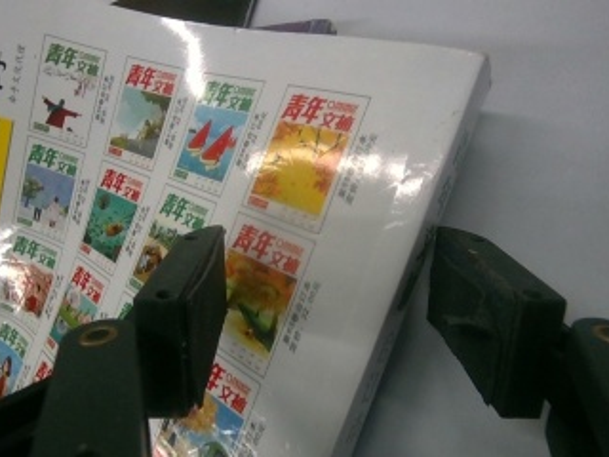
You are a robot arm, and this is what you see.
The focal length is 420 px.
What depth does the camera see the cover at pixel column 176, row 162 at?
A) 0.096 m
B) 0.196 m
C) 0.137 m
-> C
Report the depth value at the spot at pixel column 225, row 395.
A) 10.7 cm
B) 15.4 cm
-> A
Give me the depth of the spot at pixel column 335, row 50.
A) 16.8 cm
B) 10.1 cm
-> B
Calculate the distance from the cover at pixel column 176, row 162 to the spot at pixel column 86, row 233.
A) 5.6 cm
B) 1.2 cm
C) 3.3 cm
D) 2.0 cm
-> A
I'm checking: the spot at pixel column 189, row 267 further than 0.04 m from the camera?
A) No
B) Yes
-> B
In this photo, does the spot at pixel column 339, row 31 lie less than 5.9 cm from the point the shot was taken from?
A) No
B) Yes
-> A
